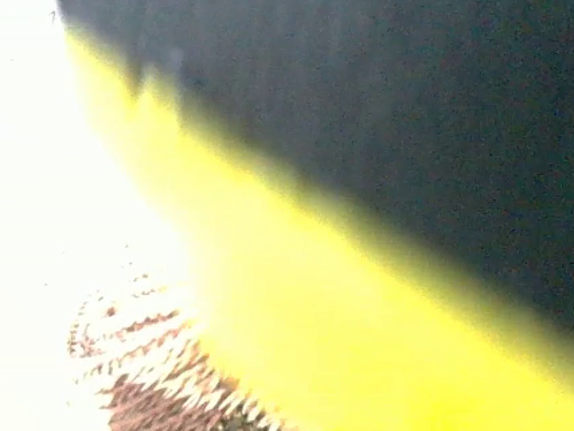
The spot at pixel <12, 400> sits 4.5 inches from the camera.
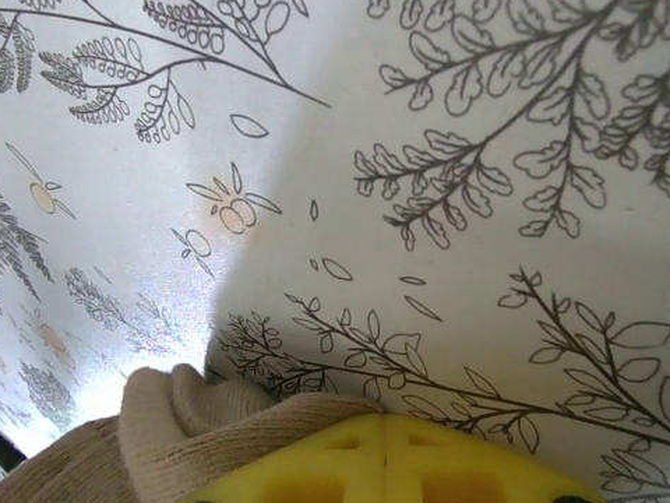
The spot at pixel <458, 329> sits 2.8 inches from the camera.
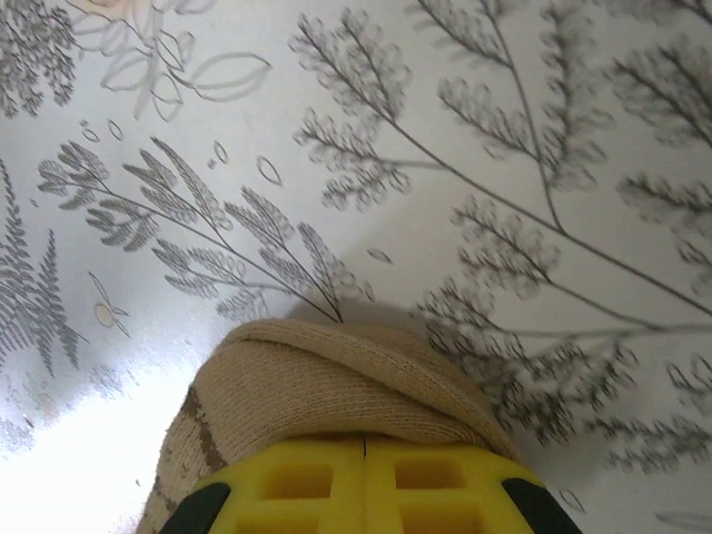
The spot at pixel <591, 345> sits 2.8 inches from the camera.
